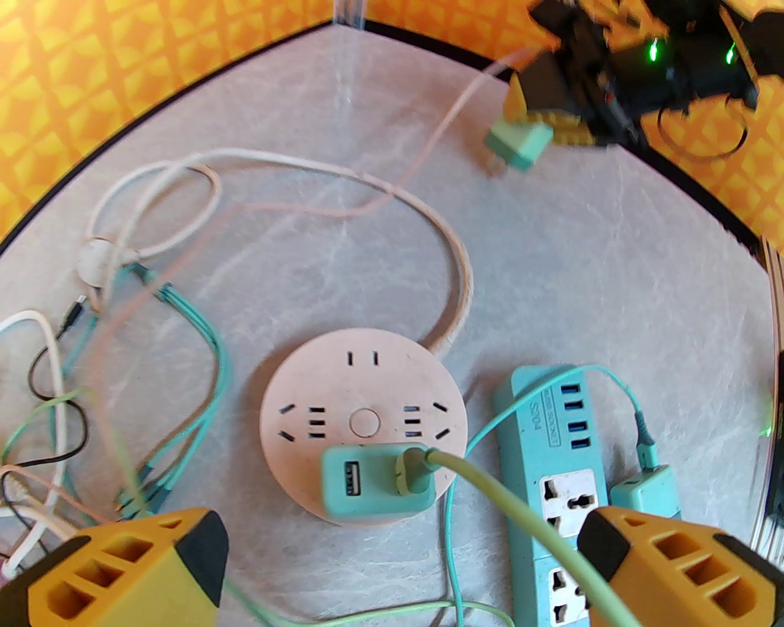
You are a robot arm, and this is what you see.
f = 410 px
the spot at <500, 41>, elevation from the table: 2.4 cm
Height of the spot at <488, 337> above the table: 0.0 cm
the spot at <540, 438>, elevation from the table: 3.0 cm
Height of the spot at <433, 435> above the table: 2.7 cm
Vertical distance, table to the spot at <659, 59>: 16.7 cm
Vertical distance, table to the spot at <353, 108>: 0.0 cm
